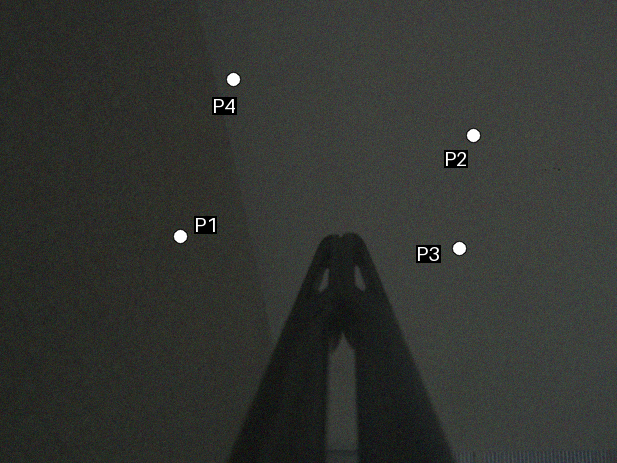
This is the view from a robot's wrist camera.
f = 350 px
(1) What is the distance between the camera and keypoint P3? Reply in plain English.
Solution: Keypoint P3 lies at roughly 27.5 inches from the camera.
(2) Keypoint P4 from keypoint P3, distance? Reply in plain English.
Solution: The direct distance between keypoint P4 and keypoint P3 works out to 20.7 inches.
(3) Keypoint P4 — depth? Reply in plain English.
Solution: In this image, the depth of keypoint P4 is roughly 21.5 inches.
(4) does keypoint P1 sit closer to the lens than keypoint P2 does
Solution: Yes
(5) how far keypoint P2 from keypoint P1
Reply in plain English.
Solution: The distance separating keypoint P2 and keypoint P1 is roughly 19.4 inches.
